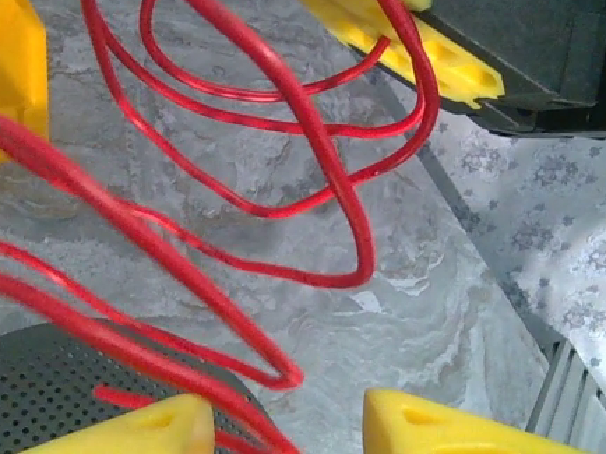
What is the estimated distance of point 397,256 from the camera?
53.0 cm

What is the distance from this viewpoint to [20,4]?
25.9 centimetres

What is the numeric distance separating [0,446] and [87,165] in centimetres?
19.3

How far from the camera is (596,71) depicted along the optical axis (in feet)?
0.409

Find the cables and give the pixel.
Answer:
(242, 144)

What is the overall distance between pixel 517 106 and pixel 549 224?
58.5cm

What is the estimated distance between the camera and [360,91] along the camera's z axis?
24.60 inches

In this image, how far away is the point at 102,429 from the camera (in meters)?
0.076

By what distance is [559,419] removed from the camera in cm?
60.5

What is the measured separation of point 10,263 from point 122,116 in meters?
0.137

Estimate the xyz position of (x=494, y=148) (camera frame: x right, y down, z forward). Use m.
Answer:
(0.234, -0.096, 0.678)

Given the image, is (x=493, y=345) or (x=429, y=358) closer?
(x=429, y=358)

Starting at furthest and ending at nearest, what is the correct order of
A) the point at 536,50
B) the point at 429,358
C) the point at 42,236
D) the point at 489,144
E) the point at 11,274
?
the point at 489,144, the point at 429,358, the point at 42,236, the point at 11,274, the point at 536,50

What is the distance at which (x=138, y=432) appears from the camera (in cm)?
7.5

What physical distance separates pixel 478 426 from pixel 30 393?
18.1 cm

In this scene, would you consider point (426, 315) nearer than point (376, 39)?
No

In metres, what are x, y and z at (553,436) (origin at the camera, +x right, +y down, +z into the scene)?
(0.259, 0.217, 0.581)

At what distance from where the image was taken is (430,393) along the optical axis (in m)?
0.475
